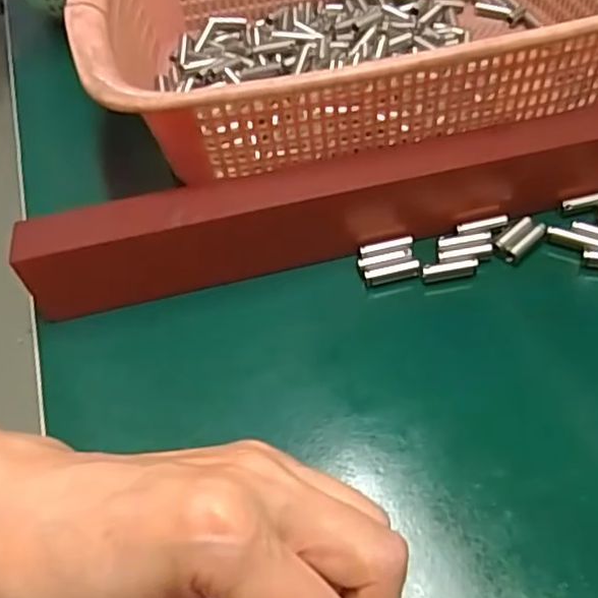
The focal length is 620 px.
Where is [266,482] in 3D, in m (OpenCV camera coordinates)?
(-0.008, 0.047, 0.160)

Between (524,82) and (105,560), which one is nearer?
(105,560)

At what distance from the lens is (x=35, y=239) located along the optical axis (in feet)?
0.896

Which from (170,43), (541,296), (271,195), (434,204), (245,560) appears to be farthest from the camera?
(541,296)

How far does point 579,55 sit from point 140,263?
0.730ft

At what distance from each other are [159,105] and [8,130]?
2.380 metres

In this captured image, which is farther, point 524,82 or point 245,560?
point 524,82

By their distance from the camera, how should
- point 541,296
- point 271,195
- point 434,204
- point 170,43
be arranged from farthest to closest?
point 541,296
point 170,43
point 434,204
point 271,195

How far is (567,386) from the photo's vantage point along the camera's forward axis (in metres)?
0.516

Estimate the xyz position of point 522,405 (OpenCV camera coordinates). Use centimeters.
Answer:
(19.7, 9.4, 52.8)

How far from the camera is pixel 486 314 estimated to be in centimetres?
50.3

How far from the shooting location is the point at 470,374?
52.9cm

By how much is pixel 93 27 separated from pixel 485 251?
0.679 ft

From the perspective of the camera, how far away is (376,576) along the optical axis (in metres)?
0.158

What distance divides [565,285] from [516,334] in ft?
0.191

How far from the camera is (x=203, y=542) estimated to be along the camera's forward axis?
14.3 cm

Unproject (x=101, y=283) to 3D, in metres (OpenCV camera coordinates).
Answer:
(-0.082, -0.006, 0.278)

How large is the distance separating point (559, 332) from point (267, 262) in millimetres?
322

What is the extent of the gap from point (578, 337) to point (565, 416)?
0.075 meters

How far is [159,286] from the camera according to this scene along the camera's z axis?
0.937ft

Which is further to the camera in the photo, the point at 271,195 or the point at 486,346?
the point at 486,346

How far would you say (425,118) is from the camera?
11.81 inches

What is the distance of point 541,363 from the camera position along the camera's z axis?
51.5 cm
